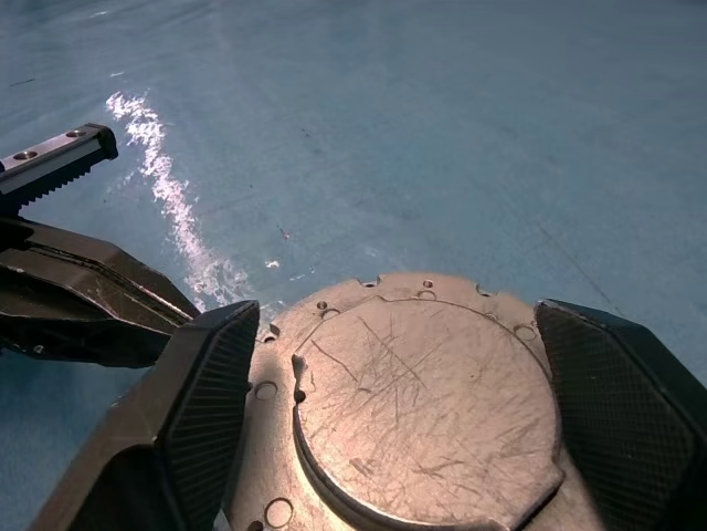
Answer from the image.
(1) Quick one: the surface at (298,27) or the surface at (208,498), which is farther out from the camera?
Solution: surface at (298,27)
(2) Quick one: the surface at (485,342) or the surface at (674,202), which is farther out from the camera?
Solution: surface at (674,202)
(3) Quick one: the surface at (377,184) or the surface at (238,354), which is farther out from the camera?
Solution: surface at (377,184)
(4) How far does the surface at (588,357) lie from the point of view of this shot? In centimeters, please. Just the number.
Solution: 8.0
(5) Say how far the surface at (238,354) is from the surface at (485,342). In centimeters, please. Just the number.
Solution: 5.2
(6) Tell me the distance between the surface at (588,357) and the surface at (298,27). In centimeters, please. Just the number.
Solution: 39.7
